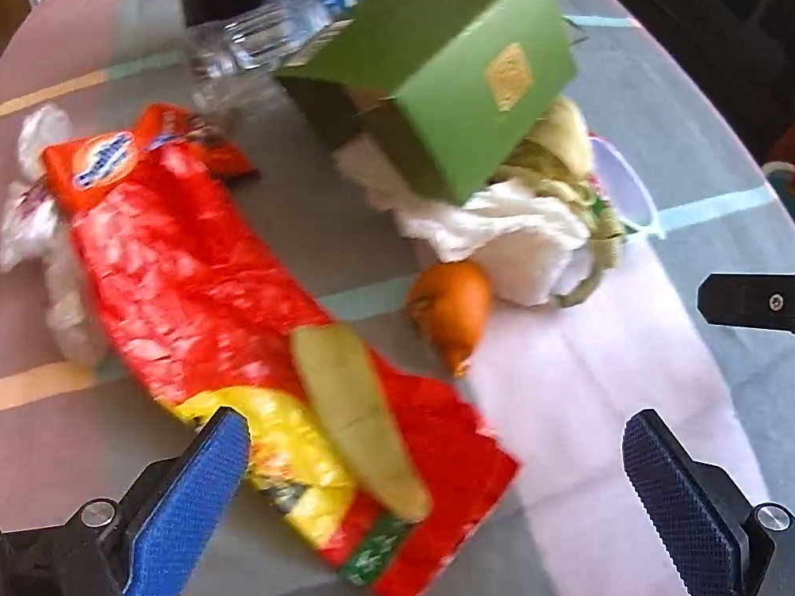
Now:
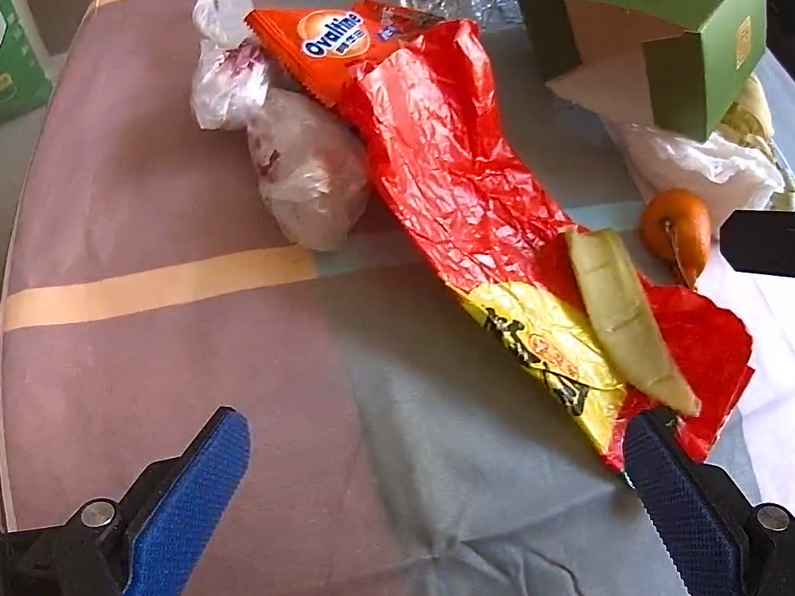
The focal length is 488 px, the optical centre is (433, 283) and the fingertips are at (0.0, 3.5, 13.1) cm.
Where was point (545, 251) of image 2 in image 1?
[280, 350]
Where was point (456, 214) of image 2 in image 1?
[181, 328]
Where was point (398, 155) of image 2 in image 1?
[115, 288]
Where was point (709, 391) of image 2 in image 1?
[450, 490]
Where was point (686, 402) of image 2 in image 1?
[413, 503]
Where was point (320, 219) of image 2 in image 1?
[81, 342]
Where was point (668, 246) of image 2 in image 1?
[423, 330]
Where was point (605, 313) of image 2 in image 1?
[334, 411]
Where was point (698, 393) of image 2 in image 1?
[434, 493]
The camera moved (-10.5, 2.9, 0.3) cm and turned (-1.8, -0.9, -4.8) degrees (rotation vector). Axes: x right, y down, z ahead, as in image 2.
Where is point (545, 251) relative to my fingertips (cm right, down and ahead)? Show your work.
Match in image 1: (280, 350)
Lens distortion: small
Corrected for the turn = (280, 350) rotated by (1.8, 0.9, 4.8) degrees = (284, 322)
Shift in x = 284 − 545 = -261 px
Pixels from centre = 284 − 433 = -149 px
Depth = (focal length × move right − pixels from centre × move ahead) ÷ shift = (488 × (-10.5) − (-149) × 0.3) ÷ (-261) = (-5124 − (-44.7)) ÷ (-261) = -5079.3 ÷ (-261) = 19.5 cm
Right of the camera = (x − centre x) × depth ÷ focal length = (545 − 433) × 19.5 ÷ 488 = 4.5 cm
Down from the camera = (y − centre y) × depth ÷ focal length = (251 − 283) × 19.5 ÷ 488 = -1.3 cm
Offset = (right, down, depth) − fingertips = (4.5, -1.3, 19.5) − (0.0, 3.5, 13.1) = (4.5, -4.8, 6.4) cm
Between the fingers? no
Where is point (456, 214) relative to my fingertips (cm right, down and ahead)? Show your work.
Match in image 1: (181, 328)
Lens distortion: too large to triangulate
Estimated depth ≈ 17.0 cm
Right of the camera = (x − centre x) × depth ÷ focal length = (456 − 433) × 17.0 ÷ 488 = 0.8 cm
Down from the camera = (y − centre y) × depth ÷ focal length = (214 − 283) × 17.0 ÷ 488 = -2.4 cm
Offset = (right, down, depth) − fingertips = (0.8, -2.4, 17.0) − (0.0, 3.5, 13.1) = (0.8, -5.9, 3.9) cm
Between the fingers? no
